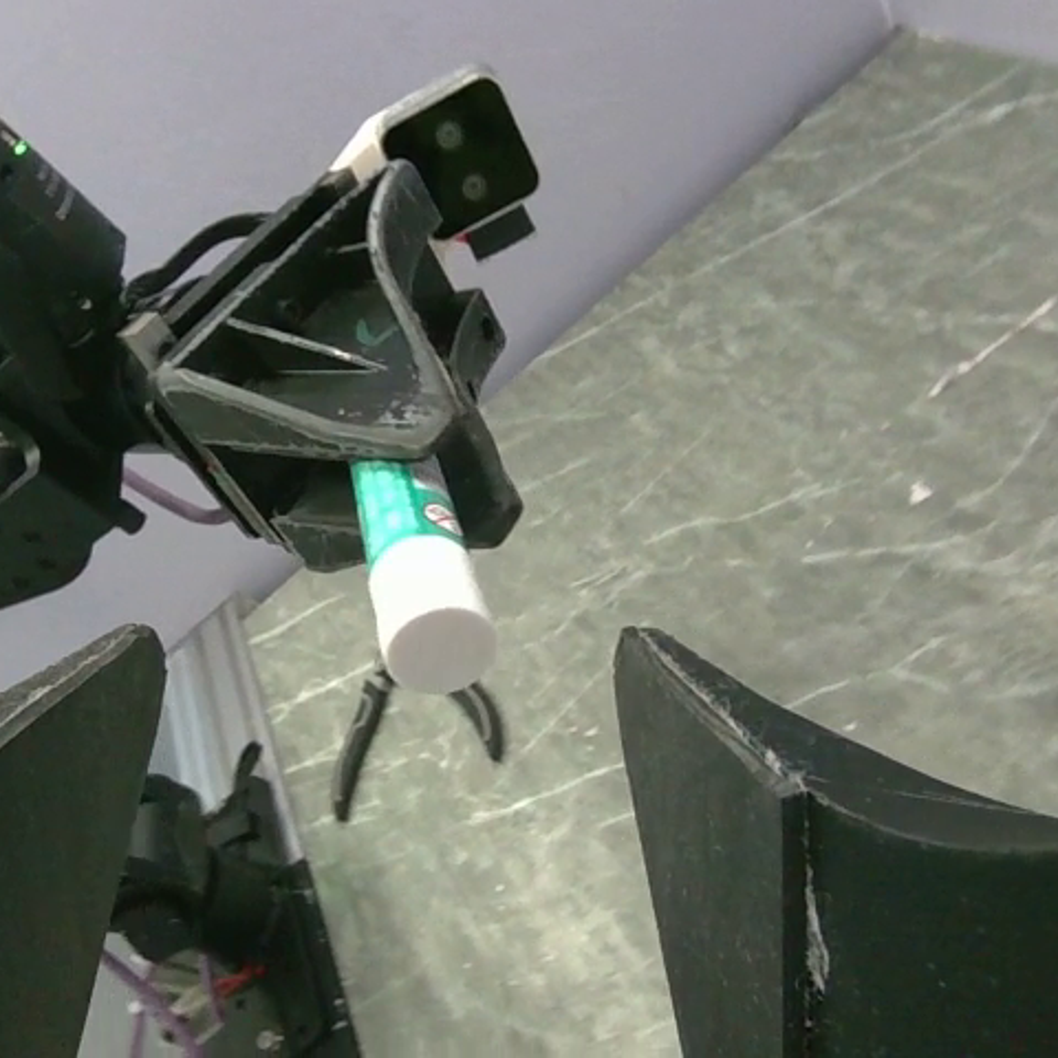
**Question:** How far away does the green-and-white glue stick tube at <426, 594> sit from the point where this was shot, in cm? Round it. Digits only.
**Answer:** 16

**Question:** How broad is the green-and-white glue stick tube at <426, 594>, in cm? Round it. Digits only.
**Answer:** 2

